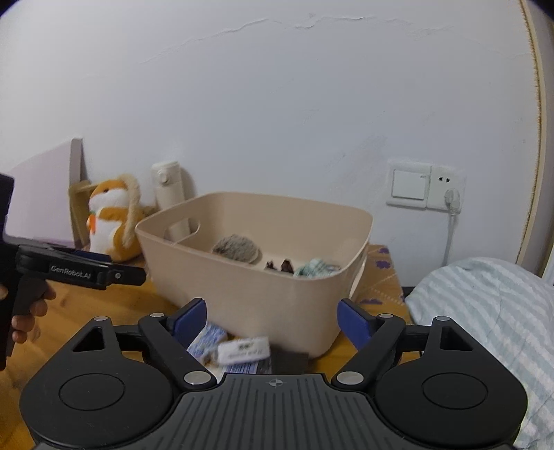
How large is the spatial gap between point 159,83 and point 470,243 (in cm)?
80.3

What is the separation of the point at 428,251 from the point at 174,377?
1.883ft

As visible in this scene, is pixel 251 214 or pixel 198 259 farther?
pixel 251 214

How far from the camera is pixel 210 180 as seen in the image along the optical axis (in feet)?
1.788

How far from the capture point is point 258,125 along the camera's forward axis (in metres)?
0.477

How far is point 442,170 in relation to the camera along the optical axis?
1.399 feet

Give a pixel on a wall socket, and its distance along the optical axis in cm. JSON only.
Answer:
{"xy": [438, 190], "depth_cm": 44.4}

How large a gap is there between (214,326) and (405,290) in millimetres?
378

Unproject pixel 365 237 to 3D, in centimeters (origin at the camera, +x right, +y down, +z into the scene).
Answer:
(12.8, -0.7, 35.2)

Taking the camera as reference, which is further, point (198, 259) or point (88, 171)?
point (88, 171)

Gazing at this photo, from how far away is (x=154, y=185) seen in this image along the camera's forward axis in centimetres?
49.4

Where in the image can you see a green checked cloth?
(316,268)

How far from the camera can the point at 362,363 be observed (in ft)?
0.208

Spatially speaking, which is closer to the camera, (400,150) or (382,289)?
(382,289)

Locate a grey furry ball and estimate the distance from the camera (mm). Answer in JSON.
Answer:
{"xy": [237, 246], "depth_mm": 436}

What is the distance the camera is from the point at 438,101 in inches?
14.79

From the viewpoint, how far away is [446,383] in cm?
4.7

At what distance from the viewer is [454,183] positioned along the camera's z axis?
42.8 centimetres

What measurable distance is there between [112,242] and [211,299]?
28.4 cm

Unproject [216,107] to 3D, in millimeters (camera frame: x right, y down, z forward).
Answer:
(-123, -281, 474)

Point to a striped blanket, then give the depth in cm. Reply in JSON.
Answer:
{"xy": [484, 311], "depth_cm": 26.7}

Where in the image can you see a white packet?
(243, 349)
